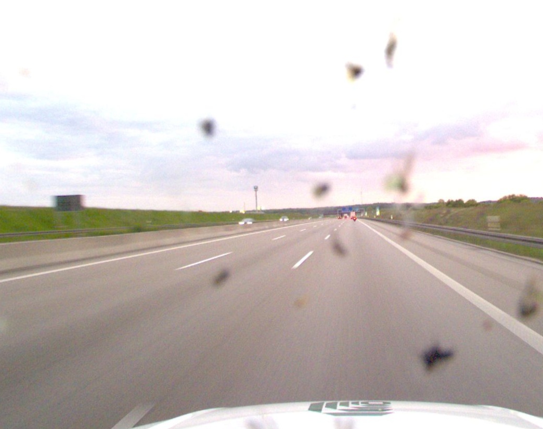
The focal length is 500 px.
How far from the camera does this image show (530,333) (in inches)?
232

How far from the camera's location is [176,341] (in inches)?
254

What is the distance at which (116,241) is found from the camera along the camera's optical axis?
23071mm

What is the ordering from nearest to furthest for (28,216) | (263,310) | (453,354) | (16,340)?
(453,354), (16,340), (263,310), (28,216)

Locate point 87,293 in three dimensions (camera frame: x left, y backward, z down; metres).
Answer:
(3.68, -11.09, 1.60)

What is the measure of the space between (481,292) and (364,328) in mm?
3774

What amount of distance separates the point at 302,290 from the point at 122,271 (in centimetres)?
713

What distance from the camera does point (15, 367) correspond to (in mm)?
5685

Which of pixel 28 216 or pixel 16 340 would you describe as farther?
pixel 28 216

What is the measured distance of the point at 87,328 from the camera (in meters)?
7.53

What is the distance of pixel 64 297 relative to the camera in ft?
35.1

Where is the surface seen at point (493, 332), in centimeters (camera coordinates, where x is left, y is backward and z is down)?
(-282, -605, 147)

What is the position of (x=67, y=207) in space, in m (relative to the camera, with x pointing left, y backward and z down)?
(22.30, -60.77, -0.83)

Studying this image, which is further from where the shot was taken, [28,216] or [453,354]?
[28,216]

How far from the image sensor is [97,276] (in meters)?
14.1

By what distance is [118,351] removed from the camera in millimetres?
6154

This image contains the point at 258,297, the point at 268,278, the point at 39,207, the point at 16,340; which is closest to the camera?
the point at 16,340

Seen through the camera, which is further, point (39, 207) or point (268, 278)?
point (39, 207)

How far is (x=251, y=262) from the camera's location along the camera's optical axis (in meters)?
17.1

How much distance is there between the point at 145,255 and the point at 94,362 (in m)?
15.8

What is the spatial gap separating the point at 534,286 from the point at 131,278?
951 cm

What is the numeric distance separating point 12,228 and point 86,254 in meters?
36.4

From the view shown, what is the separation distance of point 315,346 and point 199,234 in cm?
2908
